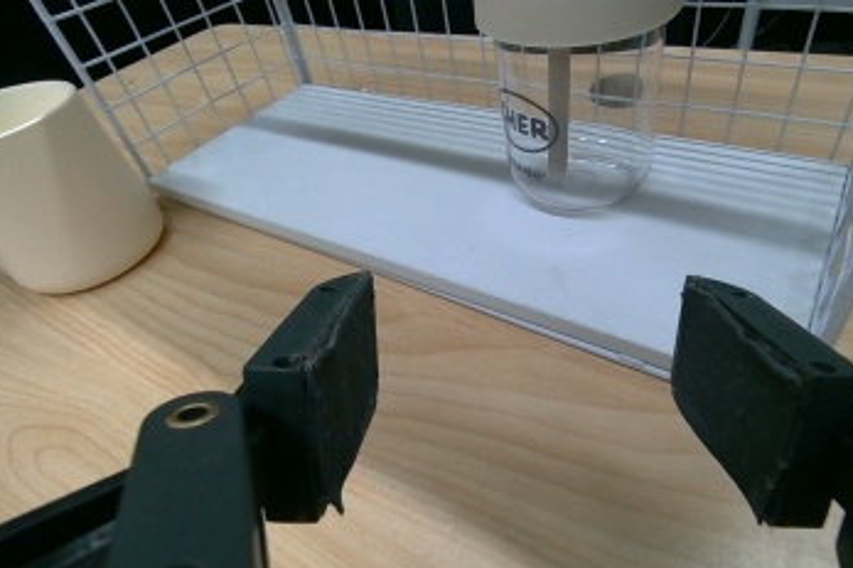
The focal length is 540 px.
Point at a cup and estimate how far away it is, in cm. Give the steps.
Position in the image: (62, 215)
Endpoints: (62, 82), (62, 291)
Size in the image = 291 - 82 = 209 px
Actual size ≈ 11.2 cm
Distance from the camera = focal length · actual size / size in the image = 540 · 11.2 / 209 = 28.9 cm
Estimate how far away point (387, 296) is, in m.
0.265
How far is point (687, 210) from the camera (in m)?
0.255
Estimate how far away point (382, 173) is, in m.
0.318
